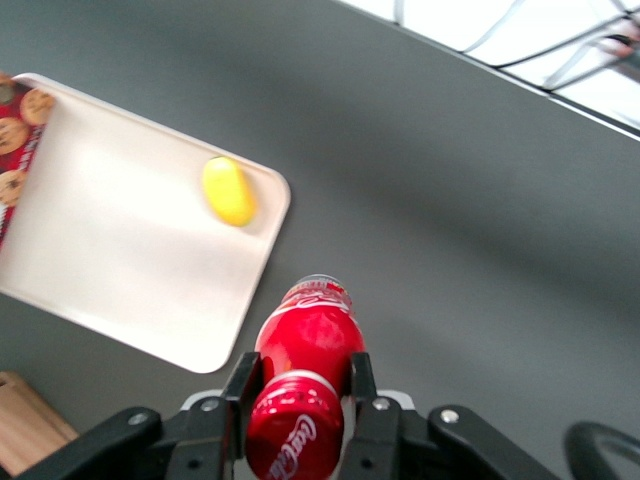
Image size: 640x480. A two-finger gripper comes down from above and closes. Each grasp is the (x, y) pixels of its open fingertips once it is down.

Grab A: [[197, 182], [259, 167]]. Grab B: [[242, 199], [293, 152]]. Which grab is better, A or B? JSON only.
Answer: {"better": "A", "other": "finger_hits_object"}

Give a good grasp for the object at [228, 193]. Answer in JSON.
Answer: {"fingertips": [[198, 198], [265, 178]]}

